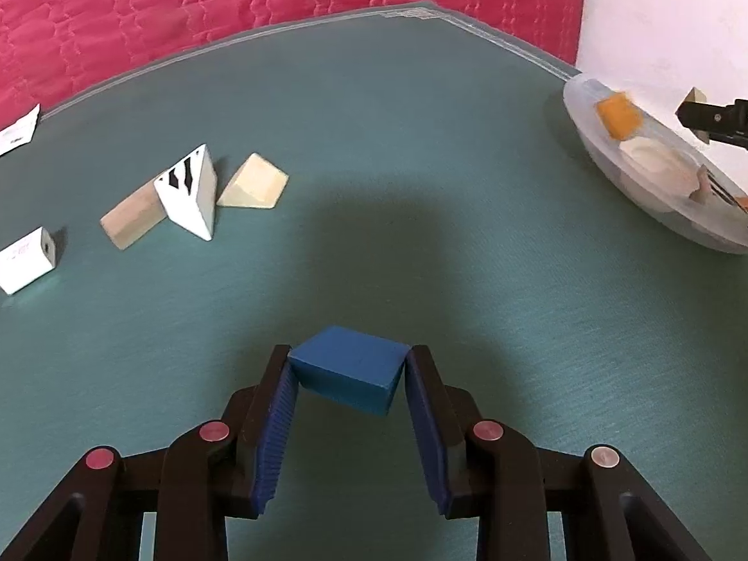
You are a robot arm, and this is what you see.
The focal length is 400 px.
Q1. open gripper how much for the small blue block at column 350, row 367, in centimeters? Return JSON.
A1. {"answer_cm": 3.1}

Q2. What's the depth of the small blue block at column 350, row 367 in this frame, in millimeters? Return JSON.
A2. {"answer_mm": 106}

